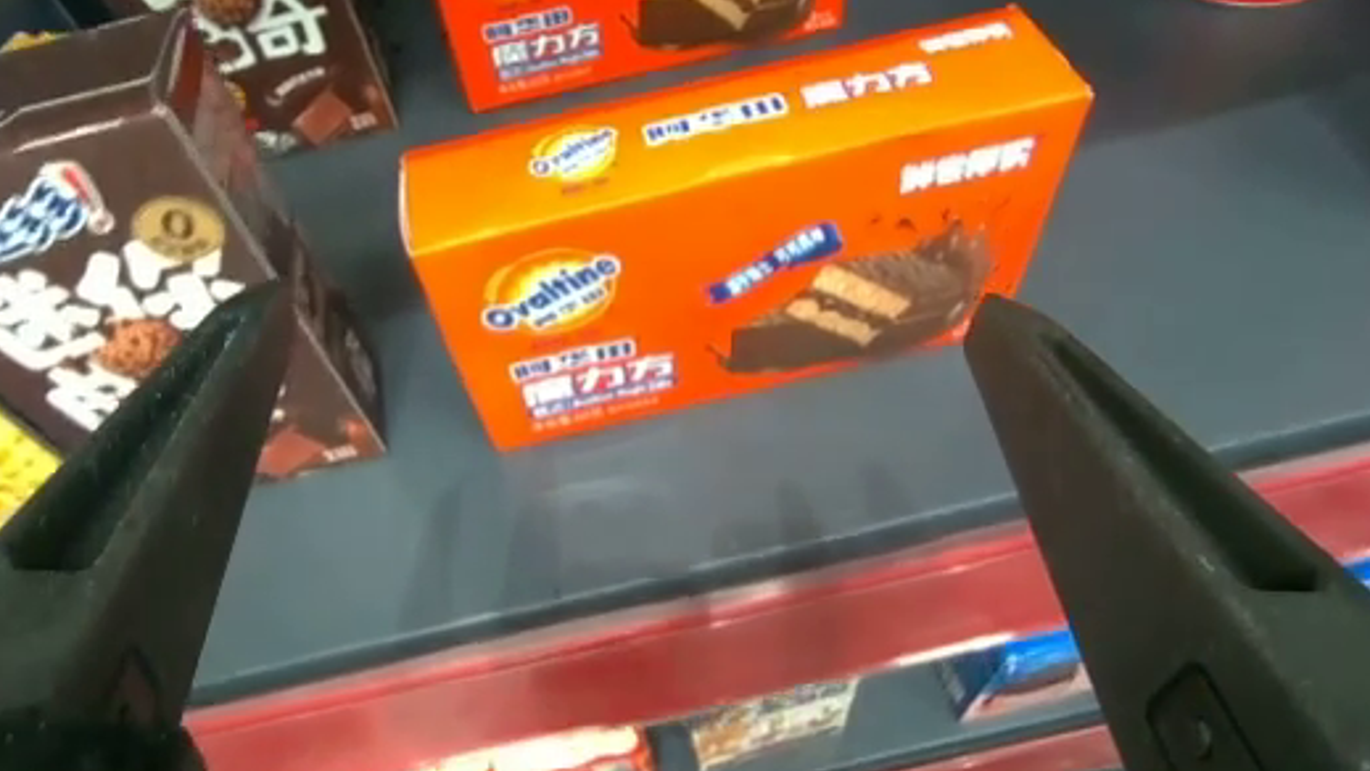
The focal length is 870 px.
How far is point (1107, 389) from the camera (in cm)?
10.2
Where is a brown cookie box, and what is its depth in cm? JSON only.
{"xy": [88, 252], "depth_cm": 20.4}
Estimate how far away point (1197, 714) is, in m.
0.080
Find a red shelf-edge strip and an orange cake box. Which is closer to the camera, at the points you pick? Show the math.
Red shelf-edge strip: pixel (827, 648), depth ~ 26.7 cm
Orange cake box: pixel (761, 225), depth ~ 23.2 cm
Comparison: 23.2 < 26.7
Closer: orange cake box
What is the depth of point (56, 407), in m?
0.252
